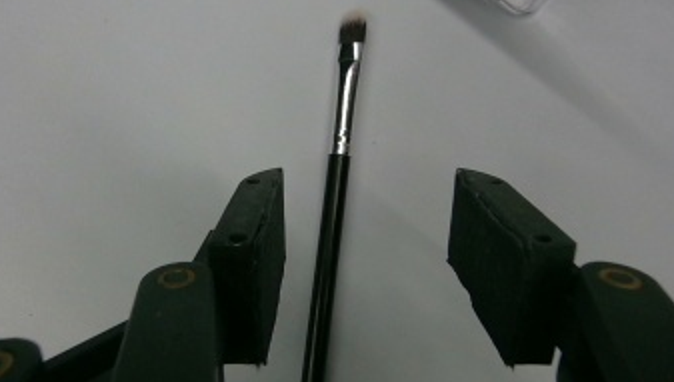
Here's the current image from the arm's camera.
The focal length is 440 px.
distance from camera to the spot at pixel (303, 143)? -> I'd say 15.1 centimeters.
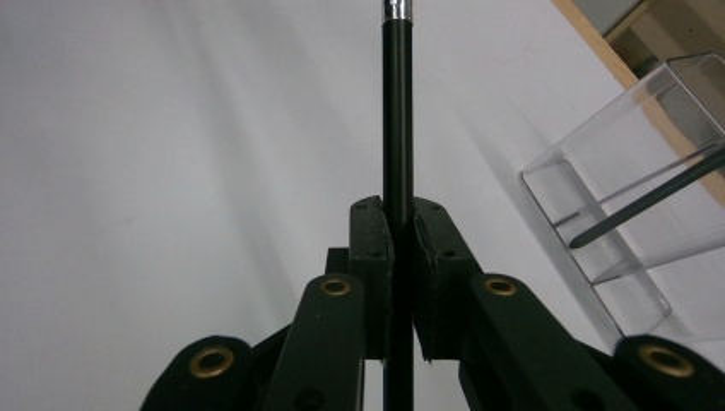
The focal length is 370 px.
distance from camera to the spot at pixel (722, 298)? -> I'd say 17.4 centimeters.
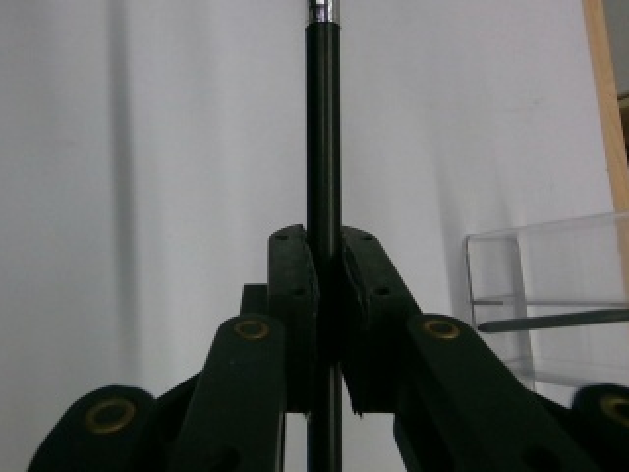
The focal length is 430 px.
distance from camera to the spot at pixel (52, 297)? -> I'd say 15.1 centimeters.
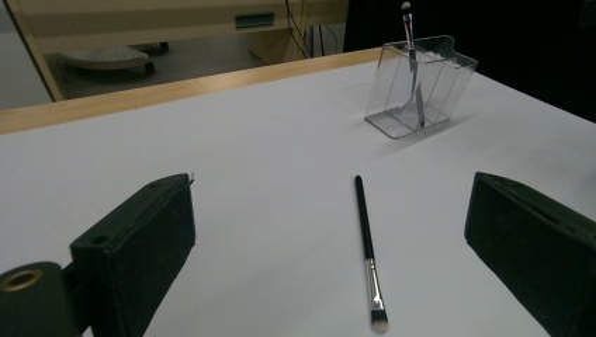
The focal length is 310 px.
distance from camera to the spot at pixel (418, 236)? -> I'd say 27.1 centimeters.
